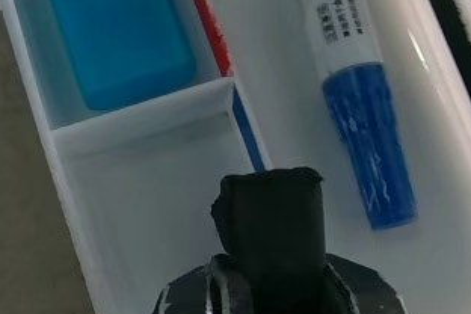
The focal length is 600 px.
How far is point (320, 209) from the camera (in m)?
0.098
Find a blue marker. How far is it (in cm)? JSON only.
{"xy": [343, 41], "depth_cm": 12.1}
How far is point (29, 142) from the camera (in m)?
0.126
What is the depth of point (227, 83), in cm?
12.1
